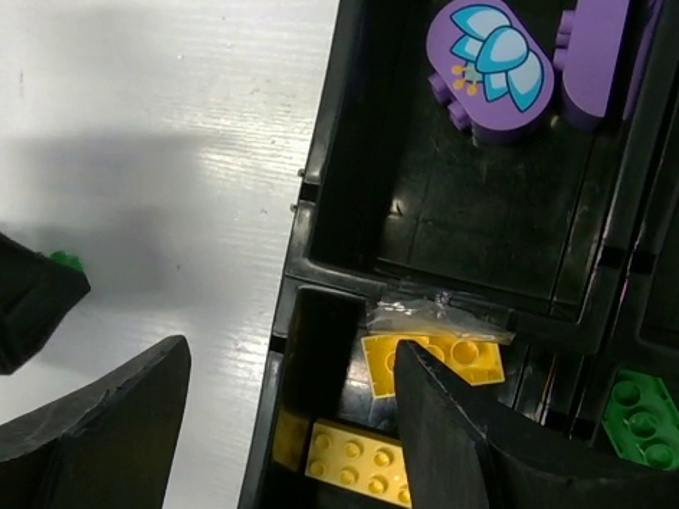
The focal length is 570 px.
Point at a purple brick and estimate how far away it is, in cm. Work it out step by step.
Pixel: (590, 33)
Opposite edges: (558, 32), (620, 45)
Span in the image = √((620 - 558)² + (45 - 32)²) = 63 px
True span ≈ 2.5 cm
Depth = focal length × true span / span in the image = 570 × 2.5 / 63 = 22.6 cm
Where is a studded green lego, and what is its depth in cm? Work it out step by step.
Pixel: (645, 426)
Opposite edges: (611, 440), (675, 407)
Span in the image = √((675 - 611)² + (440 - 407)²) = 72 px
True span ≈ 3.0 cm
Depth = focal length × true span / span in the image = 570 × 3.0 / 72 = 23.8 cm
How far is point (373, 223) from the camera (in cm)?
28.9
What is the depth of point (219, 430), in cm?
33.5
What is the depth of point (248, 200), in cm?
31.5
